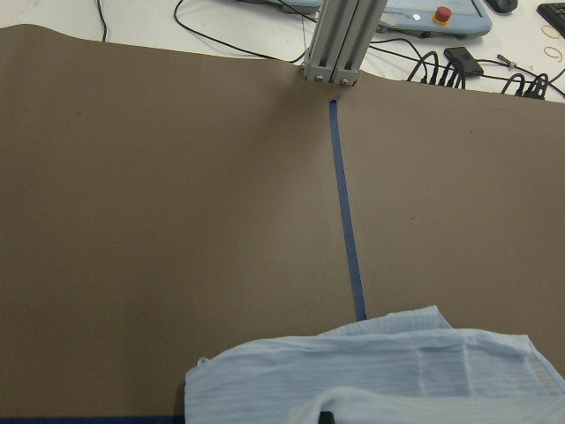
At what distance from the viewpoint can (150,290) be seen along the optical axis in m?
0.344

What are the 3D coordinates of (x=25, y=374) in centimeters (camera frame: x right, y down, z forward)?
(-18.7, 11.6, 29.5)

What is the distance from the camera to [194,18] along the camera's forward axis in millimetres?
704

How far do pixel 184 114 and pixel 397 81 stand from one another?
286mm

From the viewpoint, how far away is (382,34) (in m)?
0.776

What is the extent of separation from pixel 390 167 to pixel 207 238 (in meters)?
0.223

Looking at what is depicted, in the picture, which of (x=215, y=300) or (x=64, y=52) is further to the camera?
(x=64, y=52)

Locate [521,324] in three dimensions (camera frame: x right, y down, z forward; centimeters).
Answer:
(22.8, 10.5, 39.1)

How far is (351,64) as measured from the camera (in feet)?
1.604

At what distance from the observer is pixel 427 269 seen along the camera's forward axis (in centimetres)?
40.3

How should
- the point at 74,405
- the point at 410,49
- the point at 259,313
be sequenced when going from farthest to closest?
the point at 410,49 > the point at 259,313 > the point at 74,405

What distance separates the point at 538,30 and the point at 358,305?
0.877 meters

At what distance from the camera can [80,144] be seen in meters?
0.406

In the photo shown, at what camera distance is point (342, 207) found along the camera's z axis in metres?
0.423

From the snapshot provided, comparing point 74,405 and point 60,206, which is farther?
point 60,206

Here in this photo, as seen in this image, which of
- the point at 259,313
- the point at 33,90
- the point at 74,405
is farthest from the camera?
the point at 33,90

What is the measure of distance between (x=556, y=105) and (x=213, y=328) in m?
0.576

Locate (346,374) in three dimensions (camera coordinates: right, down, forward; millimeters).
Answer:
(50, 126, 325)

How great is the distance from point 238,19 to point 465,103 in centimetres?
41.5

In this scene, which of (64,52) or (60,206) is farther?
(64,52)

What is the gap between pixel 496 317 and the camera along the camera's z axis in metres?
0.390

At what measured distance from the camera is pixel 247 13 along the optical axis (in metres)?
0.738

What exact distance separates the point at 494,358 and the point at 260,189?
0.872 ft
